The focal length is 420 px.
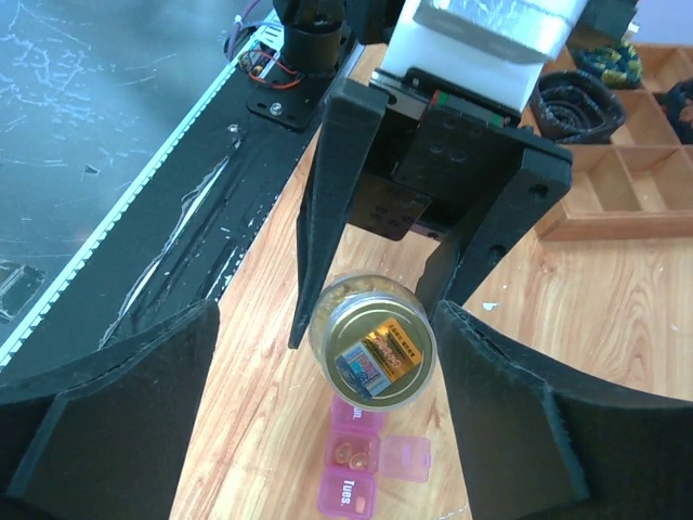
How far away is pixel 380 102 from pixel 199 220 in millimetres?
278

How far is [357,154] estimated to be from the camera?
0.165m

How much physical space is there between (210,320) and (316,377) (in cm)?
21.4

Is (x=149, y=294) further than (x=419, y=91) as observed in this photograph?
Yes

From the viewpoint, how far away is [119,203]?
0.384m

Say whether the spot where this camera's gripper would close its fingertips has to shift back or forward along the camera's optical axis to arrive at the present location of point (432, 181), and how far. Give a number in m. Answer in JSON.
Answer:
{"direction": "forward", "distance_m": 0.041}

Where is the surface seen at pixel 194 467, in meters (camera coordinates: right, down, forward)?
(-0.108, 0.152, 0.302)

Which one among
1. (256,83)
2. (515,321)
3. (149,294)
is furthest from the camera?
(256,83)

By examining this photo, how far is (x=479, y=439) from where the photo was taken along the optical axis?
10.2 centimetres

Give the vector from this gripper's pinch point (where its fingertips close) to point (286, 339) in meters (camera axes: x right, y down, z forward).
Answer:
(-0.041, 0.049, 0.203)

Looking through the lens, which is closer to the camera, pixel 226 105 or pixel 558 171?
pixel 558 171

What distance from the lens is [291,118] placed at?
45.3 centimetres

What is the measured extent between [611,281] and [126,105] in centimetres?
53.0

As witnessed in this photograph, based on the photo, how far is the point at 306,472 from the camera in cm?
31.1

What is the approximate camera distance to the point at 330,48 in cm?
45.3

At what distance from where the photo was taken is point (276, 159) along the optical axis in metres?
0.433

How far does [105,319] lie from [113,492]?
0.293 meters

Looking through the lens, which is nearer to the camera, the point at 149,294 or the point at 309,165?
the point at 149,294

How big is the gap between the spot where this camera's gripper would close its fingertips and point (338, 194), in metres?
0.053

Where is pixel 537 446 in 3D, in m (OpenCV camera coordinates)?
(0.033, 0.033, 0.072)

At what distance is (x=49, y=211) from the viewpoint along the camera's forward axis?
0.371 meters

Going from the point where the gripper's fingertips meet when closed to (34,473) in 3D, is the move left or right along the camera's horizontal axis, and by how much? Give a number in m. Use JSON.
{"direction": "left", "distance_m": 0.040}

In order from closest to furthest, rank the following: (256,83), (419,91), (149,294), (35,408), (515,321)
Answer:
1. (35,408)
2. (419,91)
3. (149,294)
4. (515,321)
5. (256,83)

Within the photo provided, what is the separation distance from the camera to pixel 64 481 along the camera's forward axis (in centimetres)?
6.9

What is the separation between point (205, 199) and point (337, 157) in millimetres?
266

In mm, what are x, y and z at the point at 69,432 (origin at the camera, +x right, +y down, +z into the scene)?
(-46, 29, 70)

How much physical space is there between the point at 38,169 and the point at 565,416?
466mm
